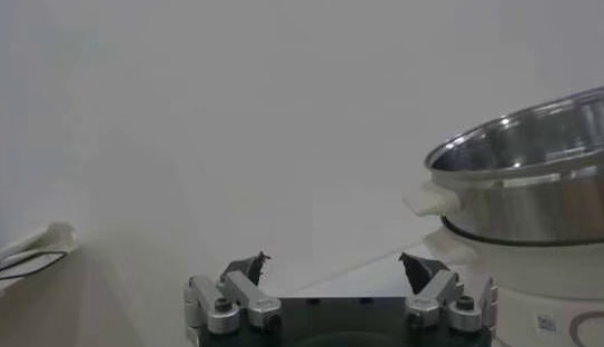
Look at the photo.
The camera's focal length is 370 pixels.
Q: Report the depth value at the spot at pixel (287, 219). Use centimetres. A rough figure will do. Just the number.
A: 69
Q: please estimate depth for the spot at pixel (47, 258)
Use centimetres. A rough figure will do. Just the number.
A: 63
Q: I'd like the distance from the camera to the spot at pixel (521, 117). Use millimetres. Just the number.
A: 496
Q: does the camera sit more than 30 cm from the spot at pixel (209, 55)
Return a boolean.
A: true
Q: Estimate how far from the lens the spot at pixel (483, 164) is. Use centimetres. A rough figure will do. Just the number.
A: 48
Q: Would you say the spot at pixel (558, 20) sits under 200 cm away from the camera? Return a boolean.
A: true
